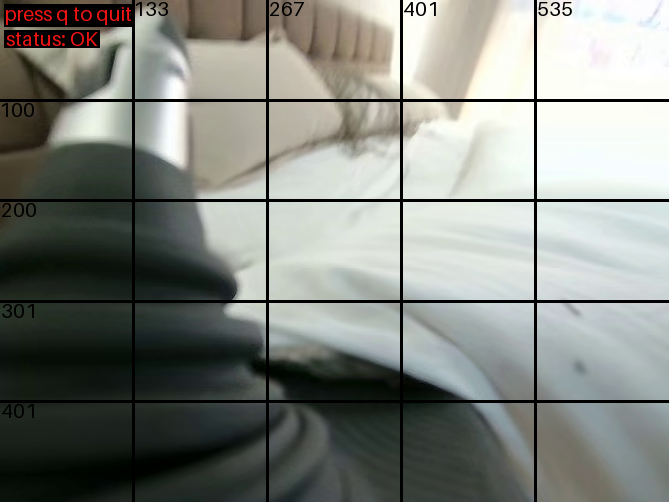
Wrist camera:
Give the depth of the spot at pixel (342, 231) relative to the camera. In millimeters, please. 472 millimetres
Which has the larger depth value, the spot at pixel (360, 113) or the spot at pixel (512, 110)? The spot at pixel (512, 110)
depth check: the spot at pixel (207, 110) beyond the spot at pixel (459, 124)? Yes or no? No
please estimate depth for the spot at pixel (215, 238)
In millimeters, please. 445 millimetres
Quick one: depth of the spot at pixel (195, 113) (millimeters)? 595 millimetres
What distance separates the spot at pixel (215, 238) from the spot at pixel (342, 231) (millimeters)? 177 millimetres
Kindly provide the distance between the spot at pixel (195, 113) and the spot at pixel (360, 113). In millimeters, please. 543 millimetres
